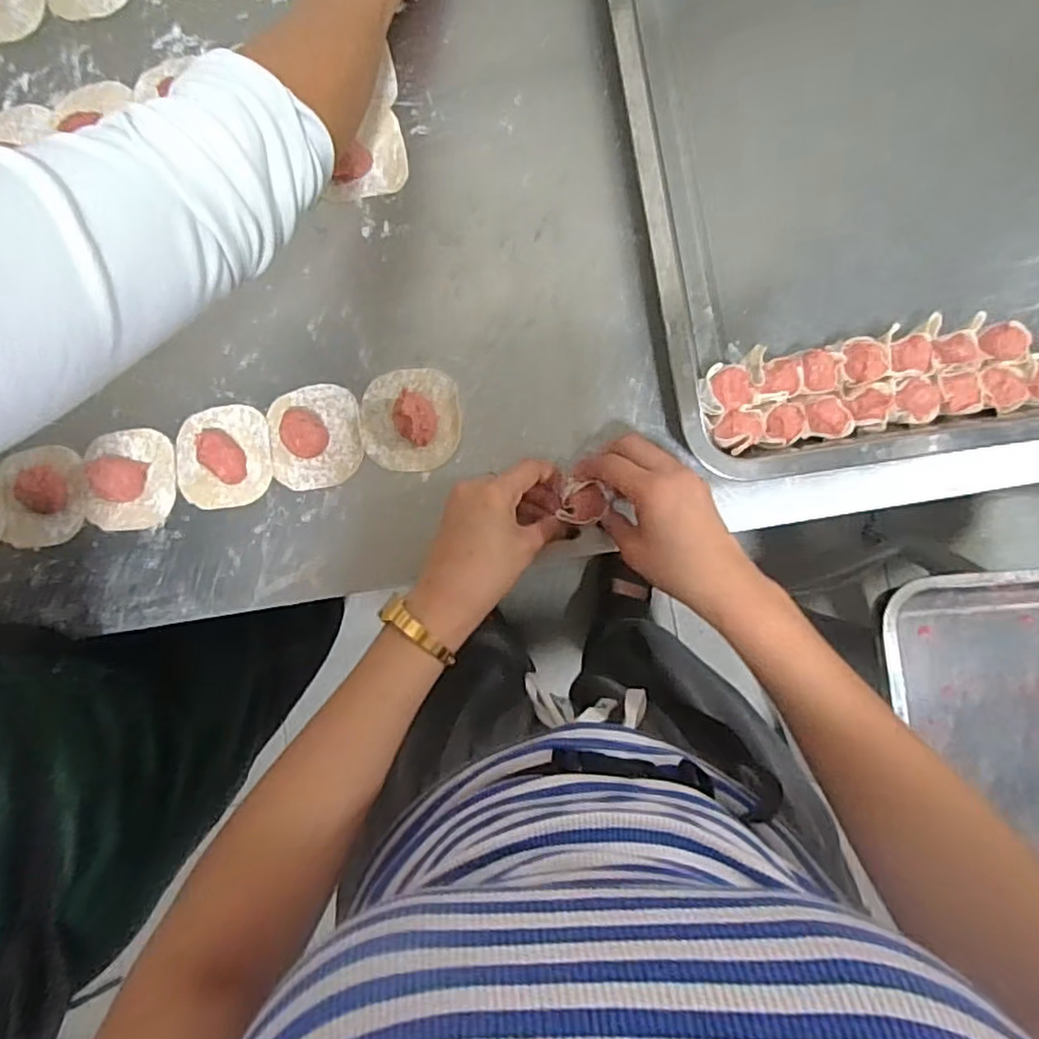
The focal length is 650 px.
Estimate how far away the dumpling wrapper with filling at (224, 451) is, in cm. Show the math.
Edge pixels: (223, 405), (223, 509)
True span: about 8.1 cm
Span in pixels = 509 - 405 = 104 px
Depth = focal length * true span / span in pixels = 650 * 8.1 / 104 = 50.6 cm
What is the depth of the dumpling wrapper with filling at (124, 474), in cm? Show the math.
Edge pixels: (130, 429), (130, 532)
True span: about 8.0 cm
Span in pixels = 532 - 429 = 103 px
Depth = focal length * true span / span in pixels = 650 * 8.0 / 103 = 50.5 cm
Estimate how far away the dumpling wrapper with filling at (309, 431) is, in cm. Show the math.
Edge pixels: (314, 385), (314, 491)
True span: about 8.1 cm
Span in pixels = 491 - 385 = 106 px
Depth = focal length * true span / span in pixels = 650 * 8.1 / 106 = 49.7 cm
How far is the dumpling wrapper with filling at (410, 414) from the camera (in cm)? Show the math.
Edge pixels: (412, 368), (412, 473)
True span: about 7.9 cm
Span in pixels = 473 - 368 = 105 px
Depth = focal length * true span / span in pixels = 650 * 7.9 / 105 = 48.9 cm
